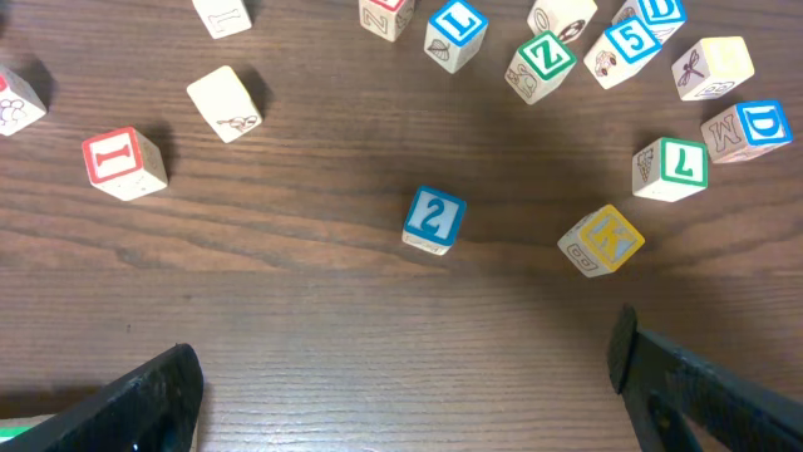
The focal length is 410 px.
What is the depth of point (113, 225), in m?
0.258
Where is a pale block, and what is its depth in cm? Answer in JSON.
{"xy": [218, 93], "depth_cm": 24.9}
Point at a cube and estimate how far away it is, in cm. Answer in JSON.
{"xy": [604, 240], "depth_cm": 23.6}
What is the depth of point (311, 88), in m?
0.287
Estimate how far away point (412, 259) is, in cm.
26.0
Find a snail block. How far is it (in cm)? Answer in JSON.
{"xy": [545, 60], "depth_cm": 26.4}
